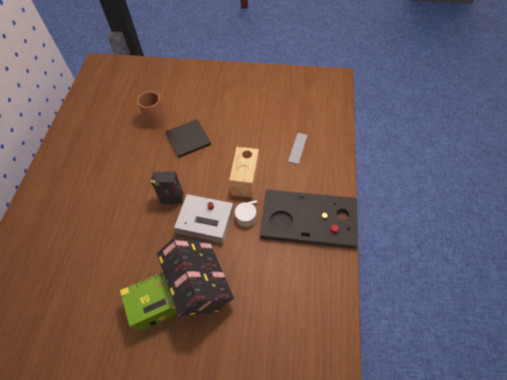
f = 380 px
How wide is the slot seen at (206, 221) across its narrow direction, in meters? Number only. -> 0.014
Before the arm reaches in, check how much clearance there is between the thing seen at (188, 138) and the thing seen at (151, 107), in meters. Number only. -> 0.023
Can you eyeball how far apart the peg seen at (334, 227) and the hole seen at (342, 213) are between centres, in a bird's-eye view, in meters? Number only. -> 0.041
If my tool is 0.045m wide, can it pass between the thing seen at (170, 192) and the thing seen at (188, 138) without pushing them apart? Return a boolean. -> True
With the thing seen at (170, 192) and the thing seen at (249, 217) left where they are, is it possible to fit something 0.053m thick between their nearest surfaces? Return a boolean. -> True
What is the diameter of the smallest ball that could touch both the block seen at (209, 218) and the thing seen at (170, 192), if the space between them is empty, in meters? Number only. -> 0.011
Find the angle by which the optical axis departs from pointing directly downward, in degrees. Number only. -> 32
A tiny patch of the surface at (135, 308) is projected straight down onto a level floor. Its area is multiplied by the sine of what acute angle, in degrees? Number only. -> 90
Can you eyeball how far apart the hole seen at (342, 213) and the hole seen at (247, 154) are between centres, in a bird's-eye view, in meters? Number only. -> 0.220
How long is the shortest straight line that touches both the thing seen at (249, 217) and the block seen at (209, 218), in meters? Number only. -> 0.009
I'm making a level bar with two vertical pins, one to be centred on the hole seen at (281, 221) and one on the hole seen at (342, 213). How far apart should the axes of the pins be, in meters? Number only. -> 0.121
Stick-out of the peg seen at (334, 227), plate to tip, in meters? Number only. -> 0.011
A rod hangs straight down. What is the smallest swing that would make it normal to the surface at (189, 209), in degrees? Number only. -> 0
